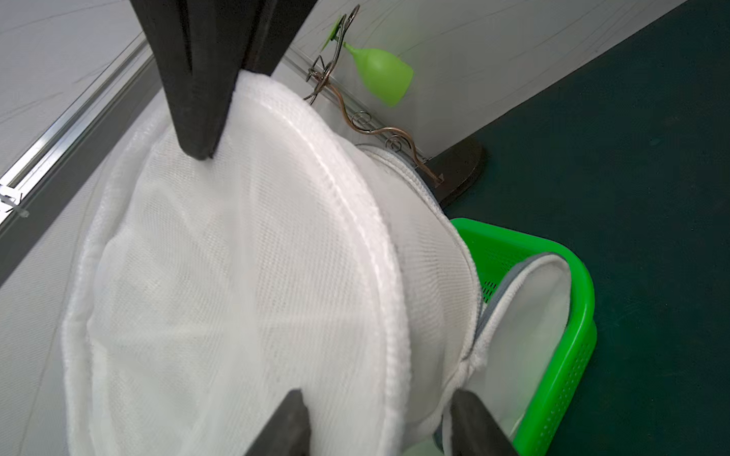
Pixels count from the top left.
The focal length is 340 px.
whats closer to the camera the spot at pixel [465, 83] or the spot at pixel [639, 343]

The spot at pixel [639, 343], I think.

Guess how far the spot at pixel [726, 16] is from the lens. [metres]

That's 0.38 m.

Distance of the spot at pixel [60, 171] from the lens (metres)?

0.49 m or so.

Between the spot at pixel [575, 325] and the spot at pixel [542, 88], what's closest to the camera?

I'd say the spot at pixel [575, 325].

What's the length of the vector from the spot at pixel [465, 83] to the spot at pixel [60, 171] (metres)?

About 0.68 m.

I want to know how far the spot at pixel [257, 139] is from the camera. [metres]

Looks like 0.10 m.

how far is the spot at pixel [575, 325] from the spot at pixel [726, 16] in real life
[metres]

I'd say 0.41 m.

